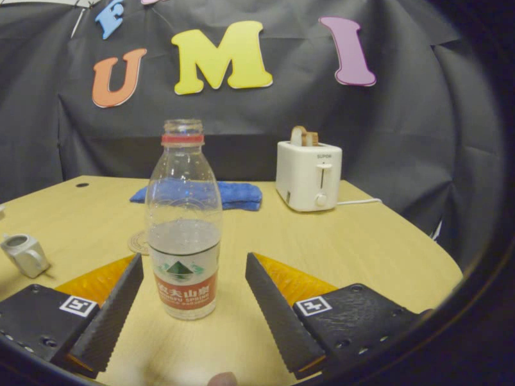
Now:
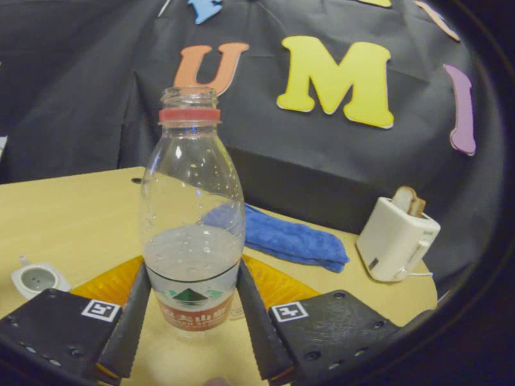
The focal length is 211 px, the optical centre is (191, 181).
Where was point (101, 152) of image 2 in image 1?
[47, 173]
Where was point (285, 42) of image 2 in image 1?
[173, 40]
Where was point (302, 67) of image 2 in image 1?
[189, 57]
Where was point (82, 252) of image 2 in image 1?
[54, 233]
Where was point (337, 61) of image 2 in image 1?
[216, 45]
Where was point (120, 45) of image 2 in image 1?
[40, 73]
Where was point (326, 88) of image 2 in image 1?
[210, 68]
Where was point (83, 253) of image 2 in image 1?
[55, 233]
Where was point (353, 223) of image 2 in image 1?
[271, 170]
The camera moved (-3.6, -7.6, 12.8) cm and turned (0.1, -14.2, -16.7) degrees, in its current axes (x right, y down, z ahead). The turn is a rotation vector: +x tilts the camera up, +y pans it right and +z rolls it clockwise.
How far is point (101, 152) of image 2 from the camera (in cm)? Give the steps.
Match in image 1: (47, 173)
Lens distortion: too large to triangulate
Estimated depth ≈ 96.0 cm
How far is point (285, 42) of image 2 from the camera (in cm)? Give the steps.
Match in image 1: (173, 40)
Lens distortion: too large to triangulate
Estimated depth ≈ 52.7 cm
